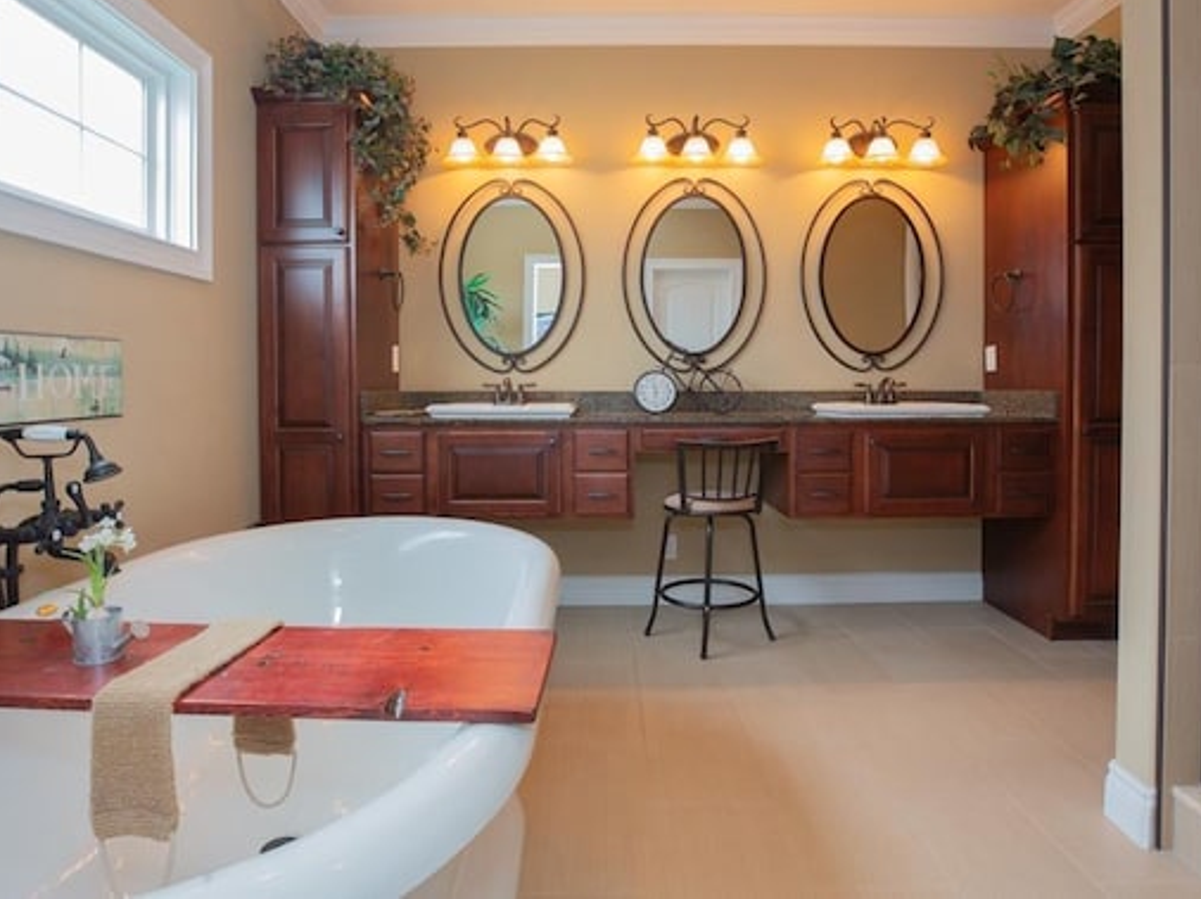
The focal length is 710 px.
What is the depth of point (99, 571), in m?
1.188
